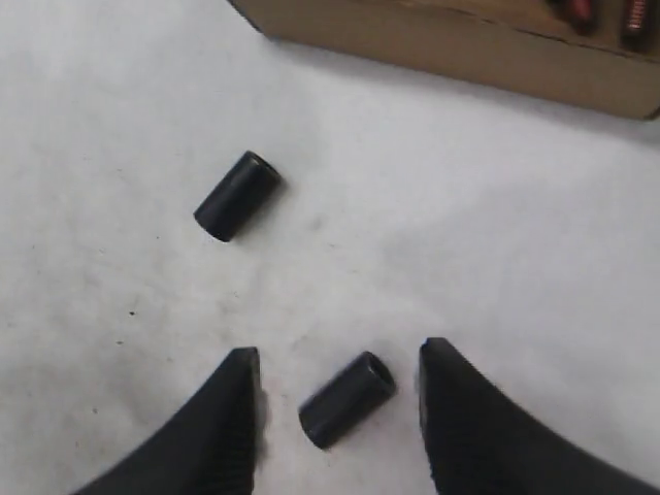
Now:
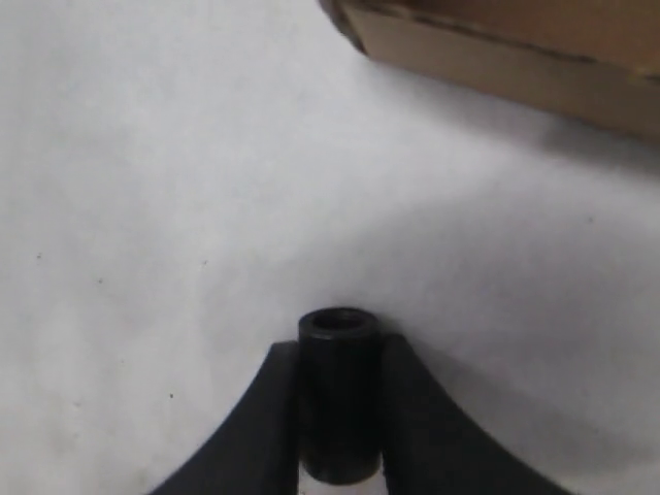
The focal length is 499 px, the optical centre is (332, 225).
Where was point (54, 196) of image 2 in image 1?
[106, 121]
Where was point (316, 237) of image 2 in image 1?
[244, 134]
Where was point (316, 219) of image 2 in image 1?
[244, 124]
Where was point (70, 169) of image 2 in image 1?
[116, 106]
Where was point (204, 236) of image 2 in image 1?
[185, 138]
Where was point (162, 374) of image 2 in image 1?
[157, 224]
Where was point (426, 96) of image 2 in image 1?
[298, 56]
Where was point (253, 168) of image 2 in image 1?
[212, 99]
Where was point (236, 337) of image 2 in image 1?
[200, 197]
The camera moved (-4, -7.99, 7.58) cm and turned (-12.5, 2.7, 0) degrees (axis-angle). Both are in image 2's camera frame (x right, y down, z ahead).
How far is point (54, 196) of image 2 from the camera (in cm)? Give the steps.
Same point in image 1: (106, 121)
Lens distortion: small
Without the rotation = (106, 121) rotated by (12.5, -2.7, 0) degrees = (59, -4)
Shift in y = -4 - 196 = -200 px
Pixels from centre = -4 - 225 = -229 px
Depth = (focal length * move down - pixels from centre * move ahead) / shift = (499 * (-7.99) - (-229) * 7.58) / (-200) = (-3987.01 - (-1735.82)) / (-200) = -2251.19 / (-200) = 11.3 cm
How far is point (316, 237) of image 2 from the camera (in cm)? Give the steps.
Same point in image 1: (244, 134)
Lens distortion: small
Without the rotation = (244, 134) rotated by (12.5, -2.7, 0) degrees = (213, 13)
Shift in y = 13 - 237 = -224 px
Pixels from centre = 13 - 225 = -212 px
Depth = (focal length * move down - pixels from centre * move ahead) / shift = (499 * (-7.99) - (-212) * 7.58) / (-224) = (-3987.01 - (-1606.96)) / (-224) = -2380.05 / (-224) = 10.6 cm
